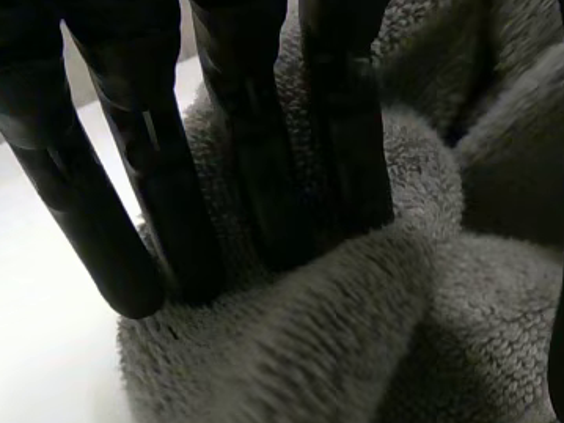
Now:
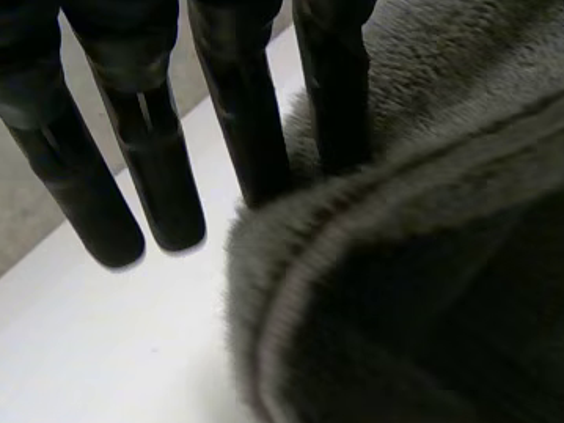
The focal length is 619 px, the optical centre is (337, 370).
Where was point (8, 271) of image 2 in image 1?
out of view
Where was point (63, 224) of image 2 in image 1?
out of view
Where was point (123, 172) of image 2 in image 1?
hidden
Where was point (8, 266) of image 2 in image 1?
out of view
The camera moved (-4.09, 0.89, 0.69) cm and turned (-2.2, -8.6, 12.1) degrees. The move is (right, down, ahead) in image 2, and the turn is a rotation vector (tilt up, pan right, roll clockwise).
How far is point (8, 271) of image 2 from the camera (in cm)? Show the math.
In image 1: out of view, so can't triangulate
Depth ≈ 60.0 cm
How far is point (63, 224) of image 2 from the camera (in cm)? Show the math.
In image 1: out of view, so can't triangulate
Depth ≈ 60.2 cm
